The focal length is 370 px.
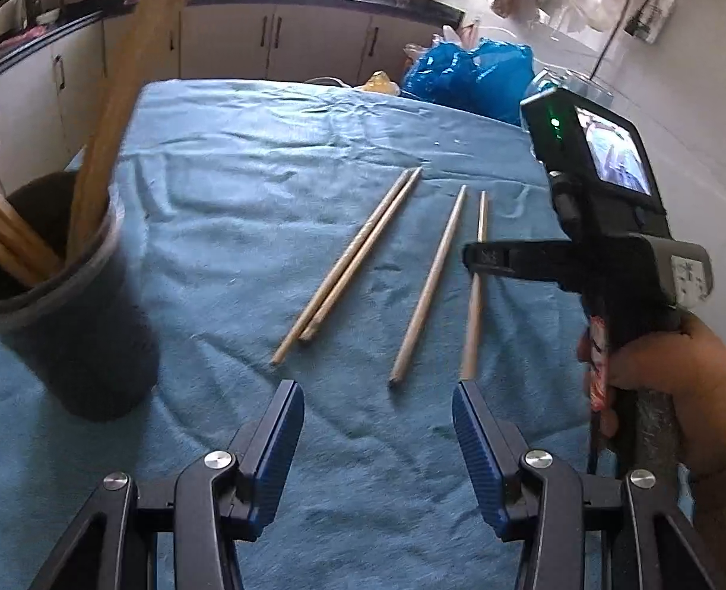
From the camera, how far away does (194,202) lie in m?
0.261

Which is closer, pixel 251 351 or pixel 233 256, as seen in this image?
pixel 251 351

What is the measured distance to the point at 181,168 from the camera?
286mm

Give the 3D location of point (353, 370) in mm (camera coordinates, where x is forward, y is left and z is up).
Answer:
(201, 5, -42)

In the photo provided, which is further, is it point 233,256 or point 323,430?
point 233,256

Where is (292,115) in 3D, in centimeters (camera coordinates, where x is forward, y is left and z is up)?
(38.8, 8.4, 21.1)

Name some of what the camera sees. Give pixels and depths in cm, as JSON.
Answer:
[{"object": "dark holder cup", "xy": [67, 313], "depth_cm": 9.6}]

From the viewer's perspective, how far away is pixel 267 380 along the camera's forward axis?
0.610 ft

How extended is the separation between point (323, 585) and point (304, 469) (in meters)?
0.059

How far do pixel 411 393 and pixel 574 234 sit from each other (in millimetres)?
121

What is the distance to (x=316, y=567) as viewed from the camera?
5.08 inches

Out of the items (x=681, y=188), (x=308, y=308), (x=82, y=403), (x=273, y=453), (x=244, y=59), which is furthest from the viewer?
(x=244, y=59)

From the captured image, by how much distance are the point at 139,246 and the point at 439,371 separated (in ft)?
0.722

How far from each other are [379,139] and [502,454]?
14.67 inches

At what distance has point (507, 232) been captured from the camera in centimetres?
32.2

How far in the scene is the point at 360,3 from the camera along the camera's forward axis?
1.013m

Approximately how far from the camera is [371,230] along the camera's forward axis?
0.277 m

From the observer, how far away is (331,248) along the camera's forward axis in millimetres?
259
